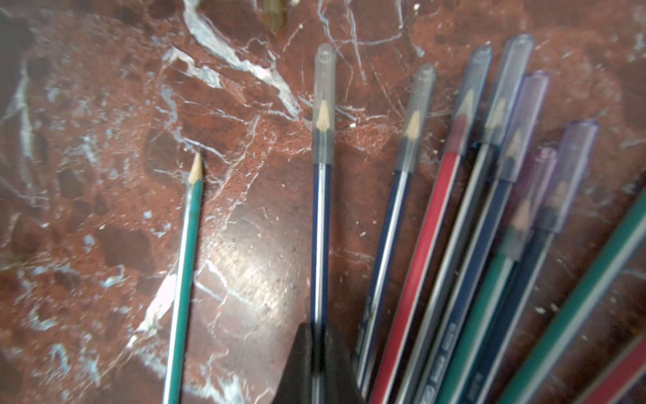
> What's the camera depth reading for the translucent blue-purple protective cover at (511,87)? No need to be exact.
10 centimeters
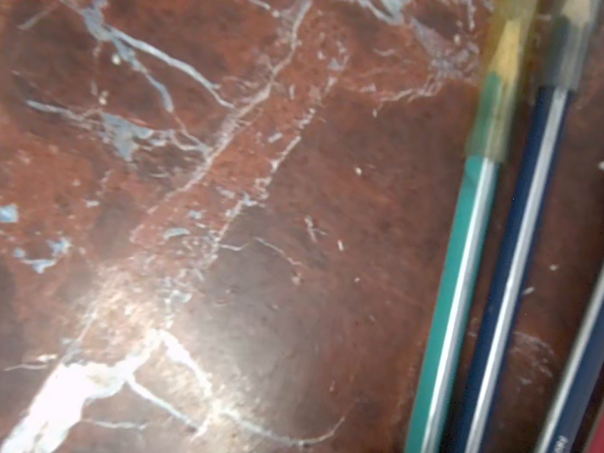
> What's the camera depth reading for pixel (382,258)? No need to be exact.
10 centimeters
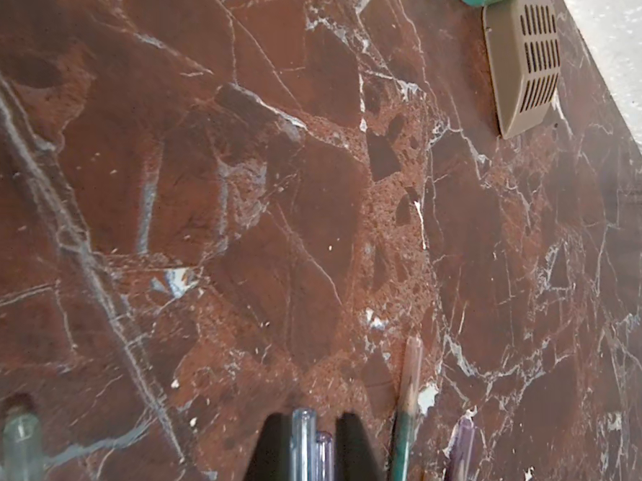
> What's the camera depth reading for the translucent cap at (302,452)? No need to be exact.
9 centimeters
